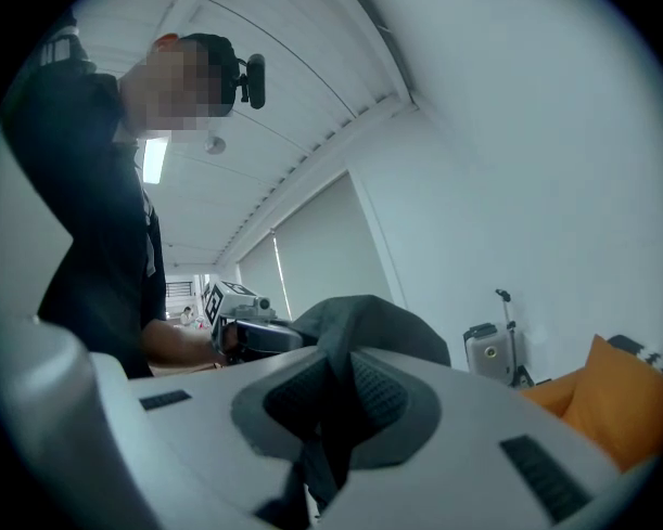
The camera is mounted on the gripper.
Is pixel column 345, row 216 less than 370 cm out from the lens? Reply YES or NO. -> YES.
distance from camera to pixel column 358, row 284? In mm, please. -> 1778 mm.
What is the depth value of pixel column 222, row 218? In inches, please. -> 101.3 in.
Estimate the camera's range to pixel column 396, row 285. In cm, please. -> 135.6 cm.
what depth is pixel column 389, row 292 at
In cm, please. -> 156.3 cm.
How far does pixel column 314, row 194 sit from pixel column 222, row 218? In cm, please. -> 174.4 cm.
